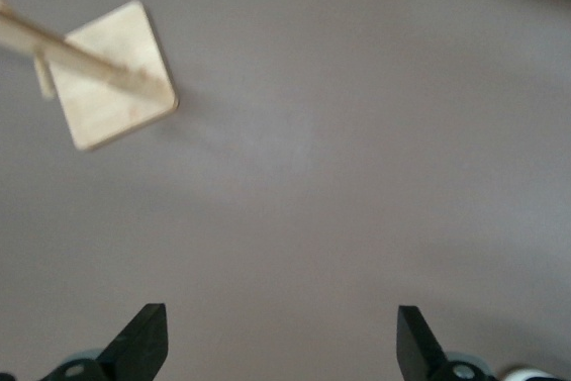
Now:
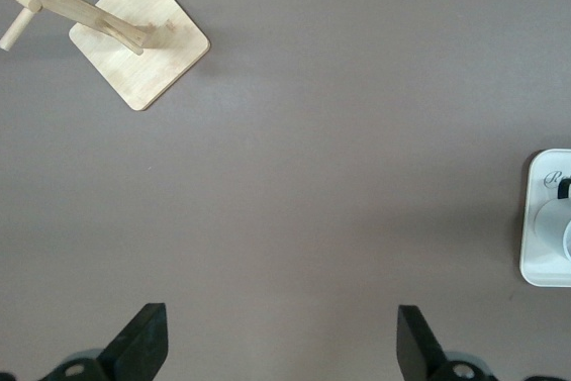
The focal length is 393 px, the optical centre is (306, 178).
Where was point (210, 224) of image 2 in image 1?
[107, 297]
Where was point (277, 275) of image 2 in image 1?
out of view
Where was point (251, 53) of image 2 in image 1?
[216, 127]
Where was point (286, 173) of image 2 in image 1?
[207, 272]
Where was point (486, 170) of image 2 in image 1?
hidden
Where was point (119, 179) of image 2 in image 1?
[37, 210]
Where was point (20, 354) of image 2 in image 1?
out of view
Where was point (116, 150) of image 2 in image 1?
[46, 179]
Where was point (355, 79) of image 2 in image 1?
[318, 195]
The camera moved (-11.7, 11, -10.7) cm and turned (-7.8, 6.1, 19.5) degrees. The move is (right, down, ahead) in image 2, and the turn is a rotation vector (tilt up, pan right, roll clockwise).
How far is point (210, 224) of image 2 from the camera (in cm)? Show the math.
Same point in image 1: (107, 297)
Lens distortion: small
With the camera's turn undone = (107, 297) rotated by (7.8, -6.1, -19.5) degrees = (106, 313)
Parallax in x = 106 - 210 = -104 px
Pixels from centre = 106 - 306 = -200 px
Depth = (focal length · move right - pixels from centre · move ahead) / parallax = (393 · (-11.7) - (-200) · (-10.7)) / (-104) = (-4598.1 - 2140) / (-104) = -6738.1 / (-104) = 64.8 cm
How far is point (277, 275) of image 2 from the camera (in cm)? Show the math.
Same point in image 1: out of view, so can't triangulate
Depth by eye ≈ 64.9 cm
